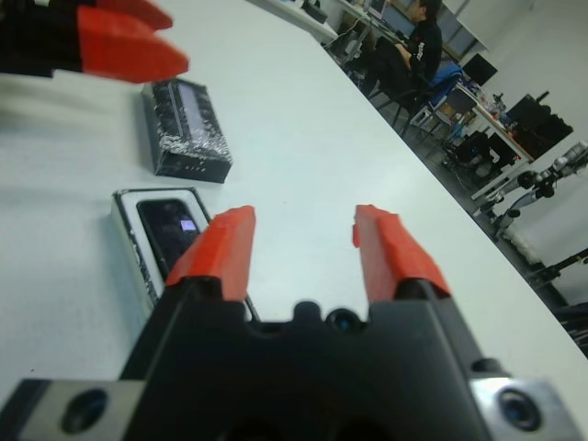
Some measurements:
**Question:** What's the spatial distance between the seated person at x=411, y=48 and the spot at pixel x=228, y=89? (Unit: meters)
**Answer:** 2.924 m

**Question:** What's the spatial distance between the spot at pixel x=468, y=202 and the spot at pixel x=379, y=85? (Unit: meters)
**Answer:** 1.464 m

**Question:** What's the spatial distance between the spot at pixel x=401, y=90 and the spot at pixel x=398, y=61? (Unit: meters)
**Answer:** 0.245 m

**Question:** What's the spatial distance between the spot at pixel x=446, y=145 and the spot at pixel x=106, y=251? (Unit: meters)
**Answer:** 4.082 m

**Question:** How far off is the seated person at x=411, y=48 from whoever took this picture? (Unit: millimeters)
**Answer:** 2548 mm

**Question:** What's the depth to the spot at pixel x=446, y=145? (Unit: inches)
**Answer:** 139.0 in

